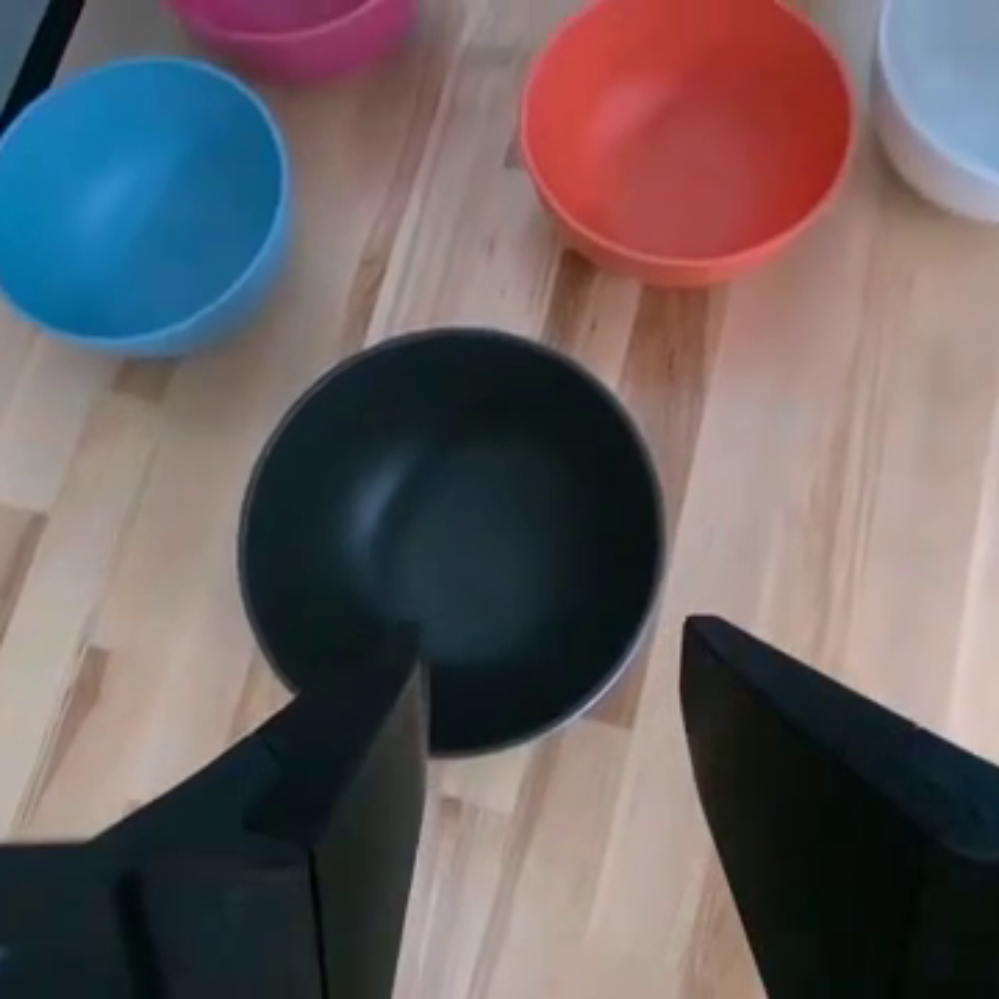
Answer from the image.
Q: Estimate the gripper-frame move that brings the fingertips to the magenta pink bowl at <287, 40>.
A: 104mm to the left / 111mm up / 383mm forward.
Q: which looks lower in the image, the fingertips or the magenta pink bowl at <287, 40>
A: The fingertips.
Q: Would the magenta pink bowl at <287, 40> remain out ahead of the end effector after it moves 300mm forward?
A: Yes.
